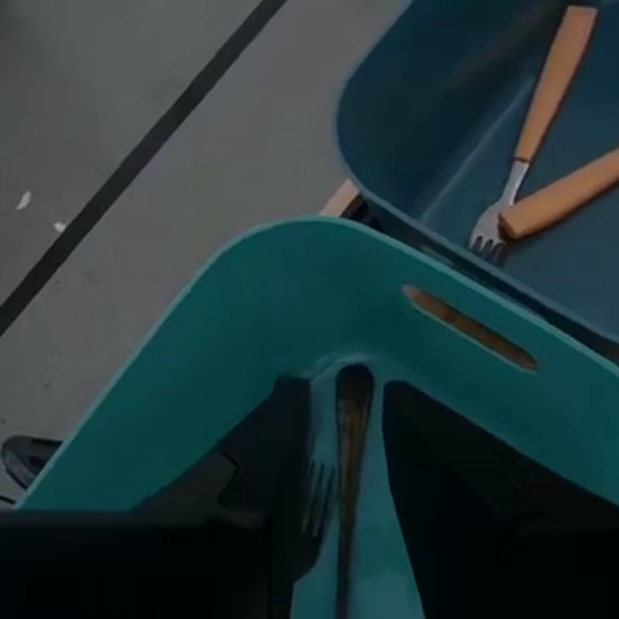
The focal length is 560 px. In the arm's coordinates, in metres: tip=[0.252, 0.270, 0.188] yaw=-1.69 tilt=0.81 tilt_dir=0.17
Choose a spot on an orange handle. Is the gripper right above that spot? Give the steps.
Orange handle: at (566, 195)
Going straight down, the gripper lands at: (436, 504)
Gap right in the image ≈ 0.087 m
Gap up in the image ≈ 0.156 m
Image right, in the arm's axes = (cos(yaw), sin(yaw)) = (cos(-1.69), sin(-1.69)) = (-0.119, -0.993)
Image up, in the arm's axes = (-sin(yaw), cos(yaw)) = (0.993, -0.119)
Move = gap right × image right + gap up × image up = 0.087 × (-0.119, -0.993) + 0.156 × (0.993, -0.119) = (0.145, -0.105) m
Goal = tip + move = (0.252, 0.270) + (0.145, -0.105) = (0.397, 0.165) m
Distance to move = √(0.145² + (-0.105)²) = 0.179 m
Lined up (within 0.02 m)? 0.179 ≥ 0.02, so no
